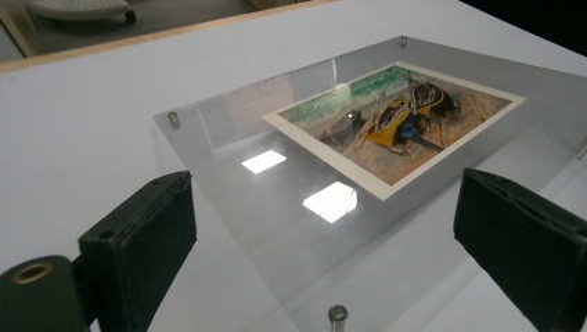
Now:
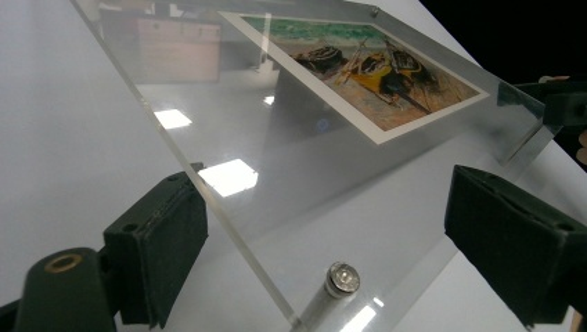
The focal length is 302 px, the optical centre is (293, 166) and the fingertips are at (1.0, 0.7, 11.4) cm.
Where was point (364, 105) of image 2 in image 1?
[376, 165]
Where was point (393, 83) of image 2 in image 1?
[409, 129]
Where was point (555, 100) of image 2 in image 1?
out of view
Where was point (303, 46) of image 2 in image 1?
[327, 121]
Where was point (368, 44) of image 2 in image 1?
[389, 92]
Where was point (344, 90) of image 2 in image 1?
[358, 155]
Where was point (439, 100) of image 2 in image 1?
[457, 130]
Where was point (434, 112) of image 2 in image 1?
[447, 147]
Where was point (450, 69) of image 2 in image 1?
[479, 84]
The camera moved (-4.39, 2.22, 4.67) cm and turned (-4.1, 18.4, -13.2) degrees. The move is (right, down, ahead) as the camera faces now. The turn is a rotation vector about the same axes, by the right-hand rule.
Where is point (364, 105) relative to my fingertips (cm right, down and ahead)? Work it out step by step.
In image 1: (376, 165)
Lens distortion: small
Without the rotation = (376, 165) rotated by (4.1, -18.4, 13.2) degrees = (278, 151)
Parallax in x = 278 - 364 = -86 px
Pixels from centre = 278 - 293 = -15 px
Depth = (focal length * move right - pixels from centre * move ahead) / parallax = (302 * (-4.39) - (-15) * 4.67) / (-86) = (-1325.78 - (-70.05)) / (-86) = -1255.73 / (-86) = 14.6 cm
Right of the camera = (x - centre x) * depth / focal length = (364 - 293) * 14.6 / 302 = 3.4 cm
Down from the camera = (y - centre y) * depth / focal length = (105 - 166) * 14.6 / 302 = -2.9 cm
From the fingertips = (right, down, depth) - fingertips = (3.4, -2.9, 14.6) - (1.0, 0.7, 11.4) = (2.4, -3.6, 3.2) cm
Between the fingers? no
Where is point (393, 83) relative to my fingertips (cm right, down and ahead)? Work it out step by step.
In image 1: (409, 129)
Lens distortion: small
Without the rotation = (409, 129) rotated by (4.1, -18.4, 13.2) degrees = (315, 125)
Parallax in x = 315 - 393 = -78 px
Pixels from centre = 315 - 293 = 22 px
Depth = (focal length * move right - pixels from centre * move ahead) / parallax = (302 * (-4.39) - 22 * 4.67) / (-78) = (-1325.78 - 102.74) / (-78) = -1428.52 / (-78) = 18.3 cm
Right of the camera = (x - centre x) * depth / focal length = (393 - 293) * 18.3 / 302 = 6.1 cm
Down from the camera = (y - centre y) * depth / focal length = (83 - 166) * 18.3 / 302 = -5.0 cm
From the fingertips = (right, down, depth) - fingertips = (6.1, -5.0, 18.3) - (1.0, 0.7, 11.4) = (5.1, -5.7, 6.9) cm
Between the fingers? no
